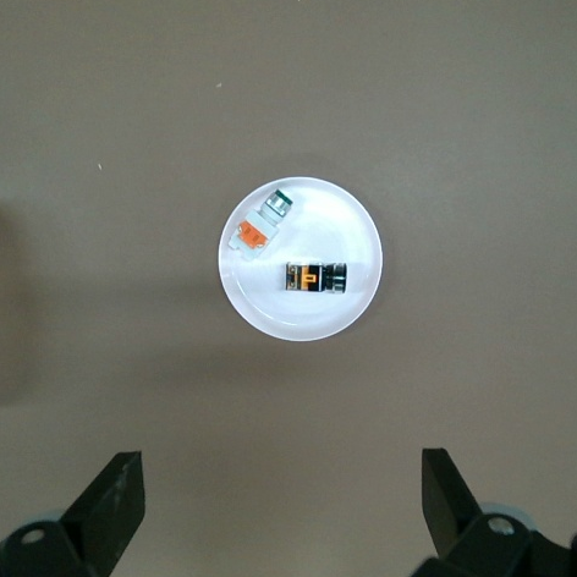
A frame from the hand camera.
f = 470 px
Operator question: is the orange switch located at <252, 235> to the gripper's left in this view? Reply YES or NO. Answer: YES
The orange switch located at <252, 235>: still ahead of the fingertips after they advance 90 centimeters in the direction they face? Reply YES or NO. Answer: NO
